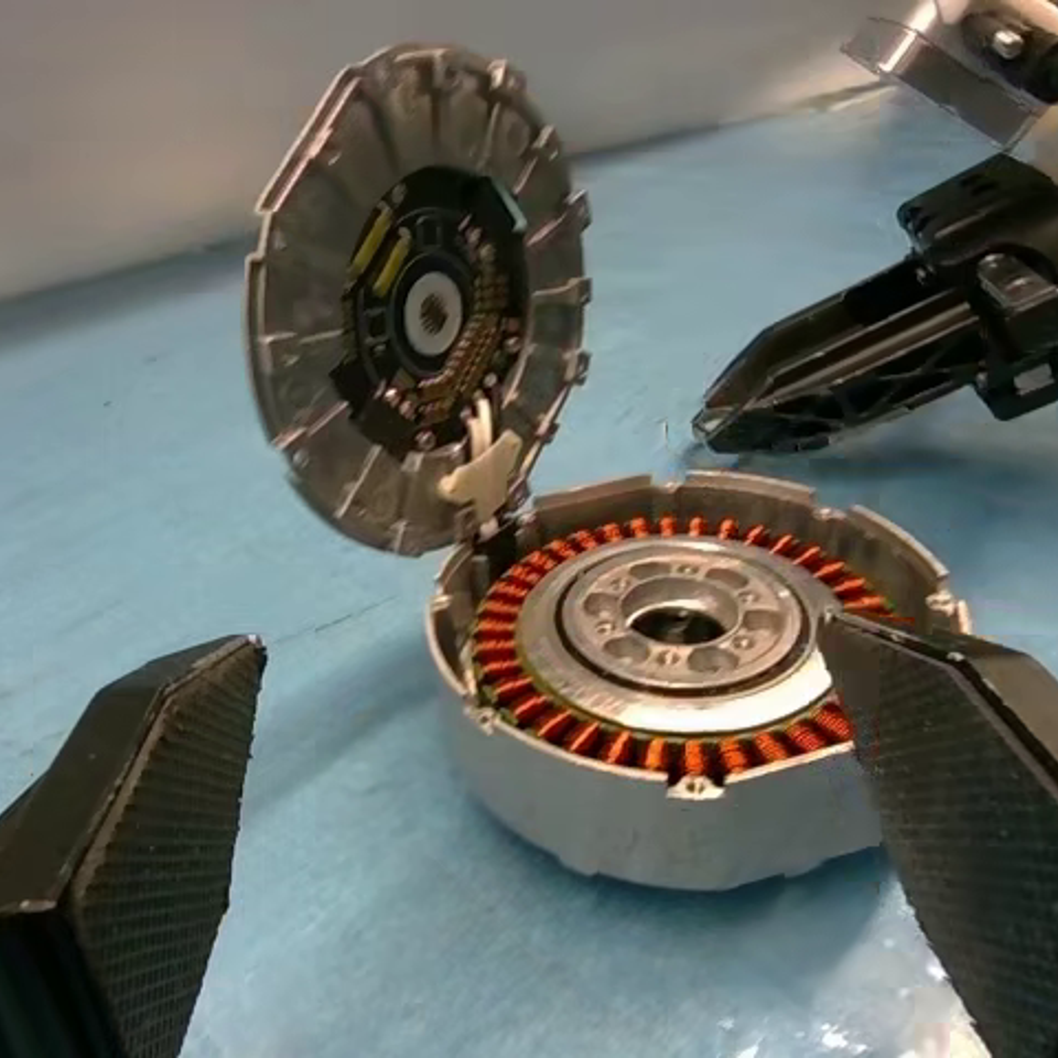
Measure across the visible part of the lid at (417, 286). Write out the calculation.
Actual size ~ 8.7 cm
Edge pixels: (417, 47), (417, 552)
Size in pixels = 552 - 47 = 505 px
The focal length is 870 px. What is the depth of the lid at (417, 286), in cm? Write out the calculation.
Distance = focal length * actual size / size in pixels = 870 * 8.7 / 505 = 15.0 cm
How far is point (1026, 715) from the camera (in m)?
0.07
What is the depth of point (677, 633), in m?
0.16
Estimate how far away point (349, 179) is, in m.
0.13
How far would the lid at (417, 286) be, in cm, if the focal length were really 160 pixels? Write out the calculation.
Distance = focal length * actual size / size in pixels = 160 * 8.7 / 505 = 2.8 cm
